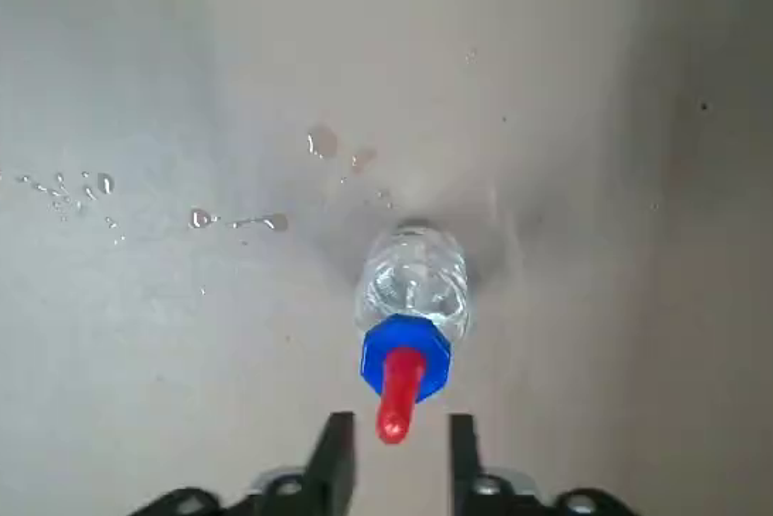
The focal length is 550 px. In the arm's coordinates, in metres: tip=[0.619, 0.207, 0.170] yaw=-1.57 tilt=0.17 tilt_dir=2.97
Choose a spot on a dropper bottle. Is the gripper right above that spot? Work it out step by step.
Dropper bottle: pixel (411, 295)
Going straight down, the gripper lands at: (411, 380)
Offset right in the image ≈ -0.004 m
Offset up in the image ≈ 0.012 m
Image right, in the arm's axes = (cos(yaw), sin(yaw)) = (cos(-1.57), sin(-1.57)) = (0.001, -1.000)
Image up, in the arm's axes = (-sin(yaw), cos(yaw)) = (1.000, 0.001)
Move = offset right · image right + offset up · image up = -0.004 · (0.001, -1.000) + 0.012 · (1.000, 0.001) = (0.012, 0.004) m
Goal = tip + move = (0.619, 0.207) + (0.012, 0.004) = (0.631, 0.211) m
Distance to move = √(0.012² + 0.004²) = 0.013 m
Lined up (within 0.02 m)? 0.013 < 0.02, so yes
